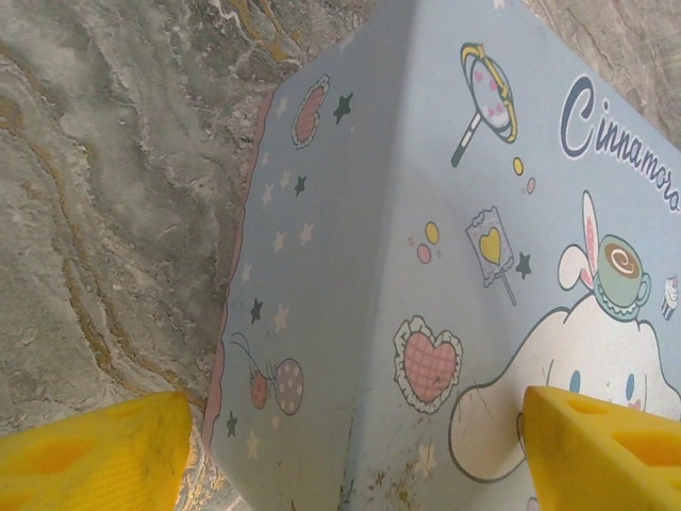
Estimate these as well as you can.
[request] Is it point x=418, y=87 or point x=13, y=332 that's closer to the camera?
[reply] point x=418, y=87
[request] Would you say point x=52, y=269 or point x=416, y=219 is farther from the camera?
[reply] point x=52, y=269
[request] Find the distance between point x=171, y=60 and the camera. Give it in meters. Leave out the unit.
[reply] 0.119
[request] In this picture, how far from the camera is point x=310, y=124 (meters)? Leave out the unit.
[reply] 0.100
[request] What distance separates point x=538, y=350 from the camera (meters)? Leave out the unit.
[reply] 0.096
